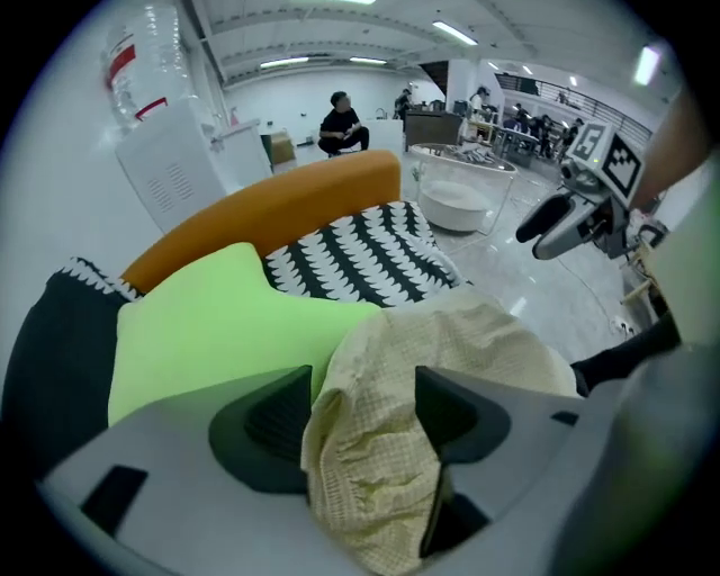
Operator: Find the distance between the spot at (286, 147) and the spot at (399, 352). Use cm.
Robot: 448.0 cm.
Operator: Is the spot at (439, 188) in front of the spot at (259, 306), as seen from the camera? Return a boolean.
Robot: False
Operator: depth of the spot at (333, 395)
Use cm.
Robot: 11.3 cm.
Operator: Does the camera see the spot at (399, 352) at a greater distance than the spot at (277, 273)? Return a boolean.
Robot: False
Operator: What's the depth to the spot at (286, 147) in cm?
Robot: 291.7 cm.
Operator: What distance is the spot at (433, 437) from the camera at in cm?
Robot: 6.6 cm.
